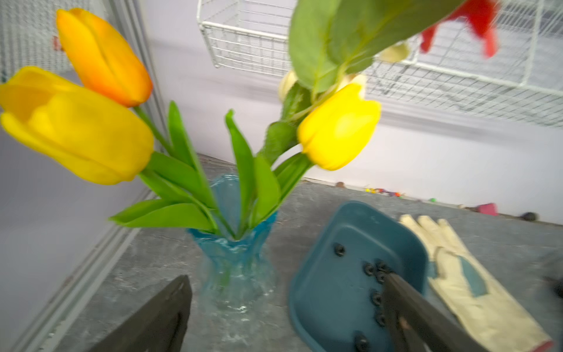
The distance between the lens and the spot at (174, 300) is 8.2 centimeters.
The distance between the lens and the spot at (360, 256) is 38.3 centimeters.
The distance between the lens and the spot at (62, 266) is 31.5 centimeters.
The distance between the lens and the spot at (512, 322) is 32.3 centimeters.
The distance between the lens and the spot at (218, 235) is 17.5 centimeters.
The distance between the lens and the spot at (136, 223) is 10.3 centimeters.
